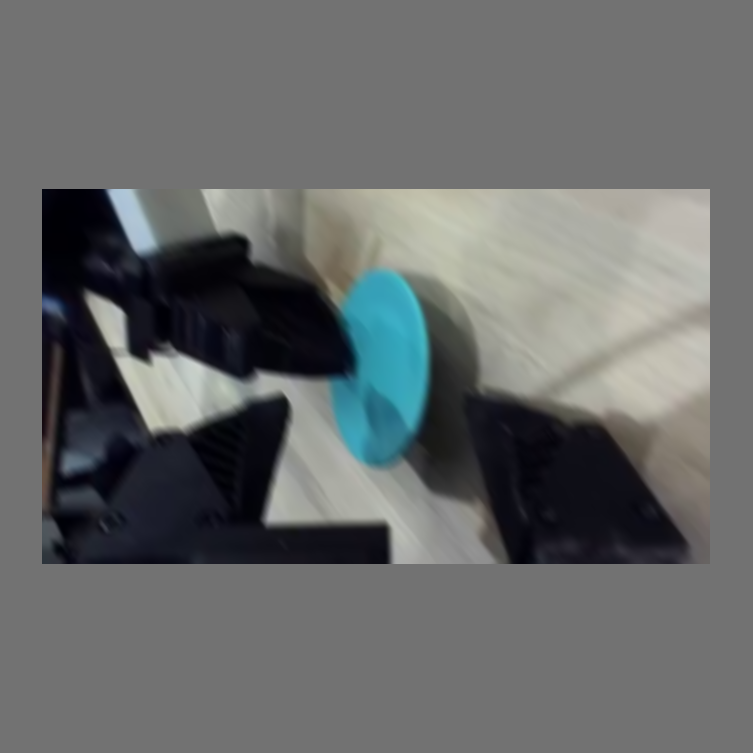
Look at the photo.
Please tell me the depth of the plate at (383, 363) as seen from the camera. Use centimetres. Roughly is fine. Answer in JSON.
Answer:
{"estimate_cm": 24}
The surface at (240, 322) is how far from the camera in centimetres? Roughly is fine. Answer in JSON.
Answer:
{"estimate_cm": 22}
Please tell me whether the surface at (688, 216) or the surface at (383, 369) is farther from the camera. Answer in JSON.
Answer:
{"estimate": "surface at (383, 369)"}
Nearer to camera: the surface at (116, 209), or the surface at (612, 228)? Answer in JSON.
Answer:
{"estimate": "surface at (612, 228)"}
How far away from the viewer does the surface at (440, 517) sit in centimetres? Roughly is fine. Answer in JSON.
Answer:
{"estimate_cm": 24}
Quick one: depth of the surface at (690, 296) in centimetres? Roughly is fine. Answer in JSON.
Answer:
{"estimate_cm": 16}
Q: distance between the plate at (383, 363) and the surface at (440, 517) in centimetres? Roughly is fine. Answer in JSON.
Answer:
{"estimate_cm": 10}
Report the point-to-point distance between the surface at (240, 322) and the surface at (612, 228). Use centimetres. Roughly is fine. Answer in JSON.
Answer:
{"estimate_cm": 19}
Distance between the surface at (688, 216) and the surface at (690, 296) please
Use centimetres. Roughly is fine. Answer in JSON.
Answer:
{"estimate_cm": 3}
